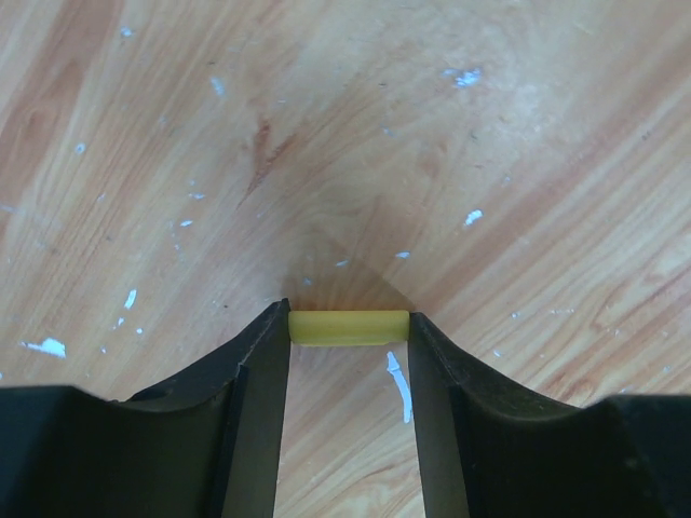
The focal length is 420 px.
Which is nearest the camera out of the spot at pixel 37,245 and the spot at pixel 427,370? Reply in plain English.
The spot at pixel 427,370, by the look of it.

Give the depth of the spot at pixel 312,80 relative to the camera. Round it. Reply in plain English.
5 in.

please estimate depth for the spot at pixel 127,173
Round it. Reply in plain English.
Roughly 5 in.

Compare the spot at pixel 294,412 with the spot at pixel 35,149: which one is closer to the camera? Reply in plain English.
I'd say the spot at pixel 35,149.

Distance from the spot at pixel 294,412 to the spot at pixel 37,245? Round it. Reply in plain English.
Around 4 in, point to point.

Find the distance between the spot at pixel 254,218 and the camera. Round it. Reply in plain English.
It's roughly 6 in from the lens.

